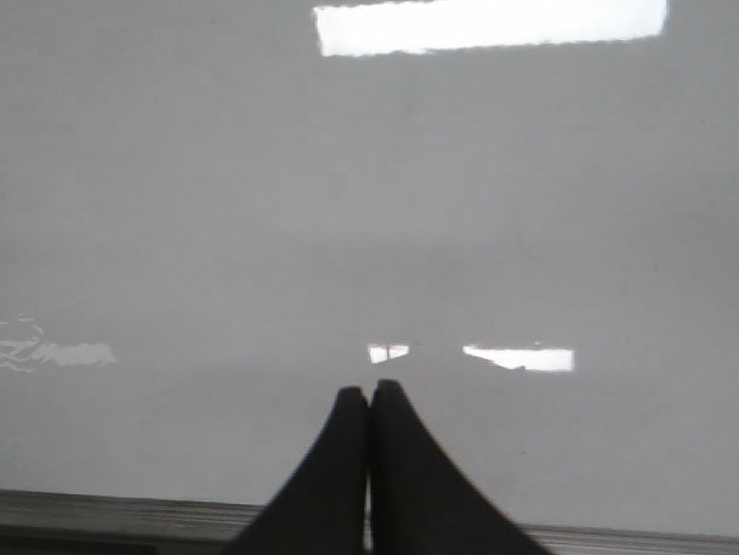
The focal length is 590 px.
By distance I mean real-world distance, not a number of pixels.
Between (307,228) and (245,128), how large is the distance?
0.063m

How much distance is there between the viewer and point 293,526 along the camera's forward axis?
0.071 m

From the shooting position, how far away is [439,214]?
11.91 inches

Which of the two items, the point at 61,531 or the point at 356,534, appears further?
the point at 61,531

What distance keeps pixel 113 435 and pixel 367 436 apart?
27.5cm

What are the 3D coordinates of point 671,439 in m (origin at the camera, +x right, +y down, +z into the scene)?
(0.146, 0.078, 0.291)

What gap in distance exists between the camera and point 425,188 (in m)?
0.303

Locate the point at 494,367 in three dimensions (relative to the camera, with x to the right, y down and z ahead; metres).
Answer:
(0.063, 0.045, 0.301)

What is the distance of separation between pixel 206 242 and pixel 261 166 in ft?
0.163

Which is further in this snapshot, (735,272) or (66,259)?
(66,259)

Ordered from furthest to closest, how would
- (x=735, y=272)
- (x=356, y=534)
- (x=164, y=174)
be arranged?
1. (x=164, y=174)
2. (x=735, y=272)
3. (x=356, y=534)

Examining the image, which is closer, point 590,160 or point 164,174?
point 590,160

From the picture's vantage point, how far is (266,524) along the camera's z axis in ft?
0.235

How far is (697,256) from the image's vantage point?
0.946 feet

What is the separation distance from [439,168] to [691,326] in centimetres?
14.4

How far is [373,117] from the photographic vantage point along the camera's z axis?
1.002 feet

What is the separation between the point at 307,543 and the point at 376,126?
0.858 ft

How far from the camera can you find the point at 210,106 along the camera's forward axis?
316 mm

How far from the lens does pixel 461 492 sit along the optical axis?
78 mm

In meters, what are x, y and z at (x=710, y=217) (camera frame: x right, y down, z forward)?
(0.164, -0.029, 0.287)

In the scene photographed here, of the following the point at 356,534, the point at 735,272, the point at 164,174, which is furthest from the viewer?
the point at 164,174

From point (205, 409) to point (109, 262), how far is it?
0.312ft

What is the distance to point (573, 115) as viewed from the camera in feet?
0.963
